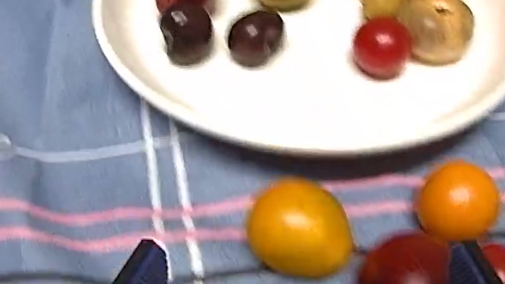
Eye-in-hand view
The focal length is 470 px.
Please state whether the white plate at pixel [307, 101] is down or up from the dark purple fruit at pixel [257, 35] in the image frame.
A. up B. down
B
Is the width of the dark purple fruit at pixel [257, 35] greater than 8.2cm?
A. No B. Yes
A
